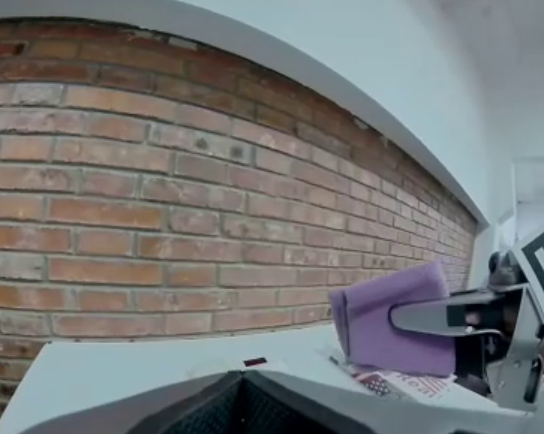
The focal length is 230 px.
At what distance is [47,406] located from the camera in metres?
0.144

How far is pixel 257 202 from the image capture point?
56.4 cm

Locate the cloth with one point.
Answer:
[412, 352]

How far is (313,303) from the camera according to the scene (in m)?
0.669

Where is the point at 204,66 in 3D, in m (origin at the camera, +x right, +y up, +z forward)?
(-0.148, 0.369, 0.498)

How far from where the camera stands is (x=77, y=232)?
1.122ft

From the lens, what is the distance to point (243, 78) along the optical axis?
554mm

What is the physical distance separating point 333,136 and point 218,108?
377 millimetres

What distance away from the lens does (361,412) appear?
0.055 m

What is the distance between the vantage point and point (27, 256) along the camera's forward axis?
11.09 inches

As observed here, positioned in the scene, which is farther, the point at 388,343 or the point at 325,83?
the point at 325,83

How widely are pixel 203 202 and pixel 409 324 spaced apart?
1.423ft

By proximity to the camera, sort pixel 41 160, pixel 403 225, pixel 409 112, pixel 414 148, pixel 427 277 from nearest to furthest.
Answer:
pixel 427 277 → pixel 41 160 → pixel 409 112 → pixel 414 148 → pixel 403 225

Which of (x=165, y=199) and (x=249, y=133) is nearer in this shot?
(x=165, y=199)

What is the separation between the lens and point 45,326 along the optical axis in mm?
283

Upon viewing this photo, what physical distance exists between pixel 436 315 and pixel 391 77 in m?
0.795

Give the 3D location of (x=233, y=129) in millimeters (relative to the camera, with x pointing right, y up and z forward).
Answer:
(-88, 212, 535)

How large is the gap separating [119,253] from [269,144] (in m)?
0.440
